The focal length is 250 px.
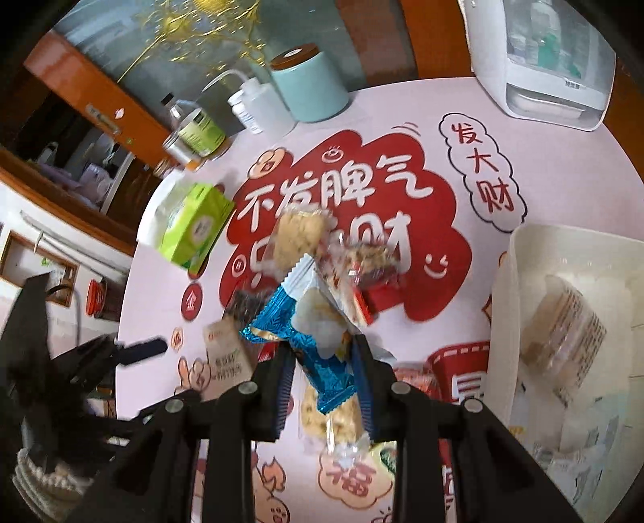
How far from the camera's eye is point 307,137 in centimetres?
38.2

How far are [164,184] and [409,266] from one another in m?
0.374

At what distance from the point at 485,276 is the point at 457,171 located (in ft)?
0.463

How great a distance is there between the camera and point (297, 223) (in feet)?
0.921

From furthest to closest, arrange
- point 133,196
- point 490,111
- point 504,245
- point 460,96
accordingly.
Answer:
point 133,196 → point 460,96 → point 490,111 → point 504,245

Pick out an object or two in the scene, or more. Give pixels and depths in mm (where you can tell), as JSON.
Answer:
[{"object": "blue snack packet", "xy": [318, 342], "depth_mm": 114}, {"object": "counter", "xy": [564, 161]}]

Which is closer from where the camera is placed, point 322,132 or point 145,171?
point 322,132

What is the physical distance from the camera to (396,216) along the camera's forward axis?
27.1 cm

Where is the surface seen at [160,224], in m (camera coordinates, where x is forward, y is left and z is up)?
(0.314, 0.249, 0.082)

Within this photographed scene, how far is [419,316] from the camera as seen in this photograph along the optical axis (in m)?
0.228

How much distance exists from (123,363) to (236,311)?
14.7 cm

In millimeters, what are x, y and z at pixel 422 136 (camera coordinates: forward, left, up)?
(296, -144, 204)

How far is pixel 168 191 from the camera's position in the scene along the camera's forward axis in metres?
0.308

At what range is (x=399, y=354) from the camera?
0.223m

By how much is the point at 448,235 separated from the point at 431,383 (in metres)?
0.156

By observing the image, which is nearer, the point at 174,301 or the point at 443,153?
the point at 443,153

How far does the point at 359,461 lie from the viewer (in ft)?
0.647

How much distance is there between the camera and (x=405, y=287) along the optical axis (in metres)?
0.242
